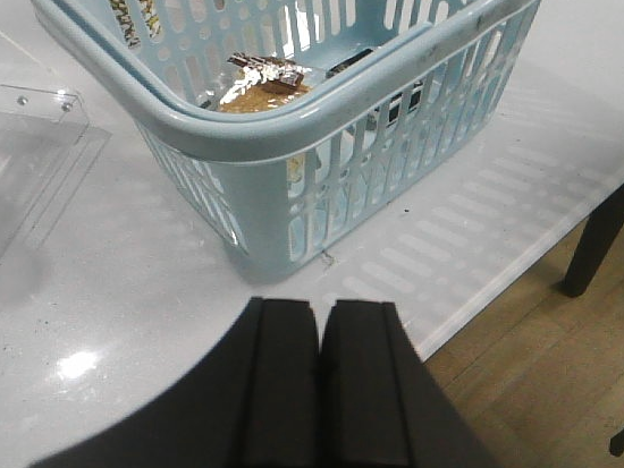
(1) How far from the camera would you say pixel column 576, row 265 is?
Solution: Pixel column 576, row 265 sits about 44.4 in away.
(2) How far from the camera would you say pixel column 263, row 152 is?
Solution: Pixel column 263, row 152 sits about 9.7 in away.
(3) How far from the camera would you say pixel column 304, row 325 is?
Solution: Pixel column 304, row 325 sits about 4.1 in away.
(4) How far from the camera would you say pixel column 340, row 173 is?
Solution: Pixel column 340, row 173 sits about 13.4 in away.
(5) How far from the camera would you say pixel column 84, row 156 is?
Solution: Pixel column 84, row 156 sits about 19.4 in away.
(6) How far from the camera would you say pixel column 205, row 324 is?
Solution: Pixel column 205, row 324 sits about 15.5 in away.
